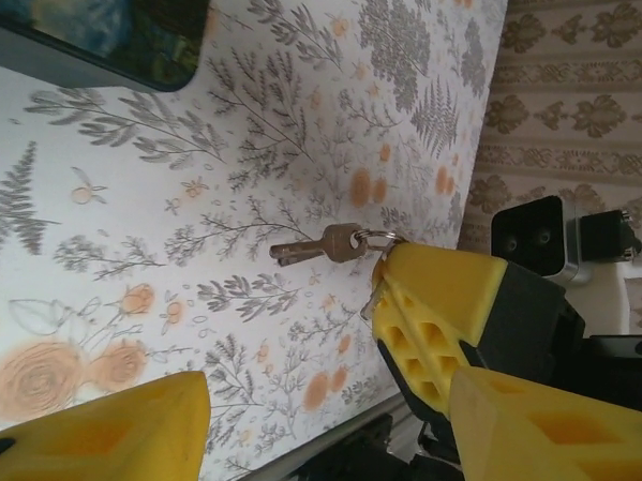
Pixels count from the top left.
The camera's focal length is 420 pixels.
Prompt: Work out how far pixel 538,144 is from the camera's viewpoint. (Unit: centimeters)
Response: 68.2 cm.

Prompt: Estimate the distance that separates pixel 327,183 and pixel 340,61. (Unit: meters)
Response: 0.100 m.

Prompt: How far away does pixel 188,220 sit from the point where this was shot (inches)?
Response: 9.8 in.

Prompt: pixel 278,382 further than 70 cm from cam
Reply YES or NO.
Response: NO.

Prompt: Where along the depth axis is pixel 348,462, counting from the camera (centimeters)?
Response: 46.4 cm.

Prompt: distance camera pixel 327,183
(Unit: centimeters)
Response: 35.7 cm.

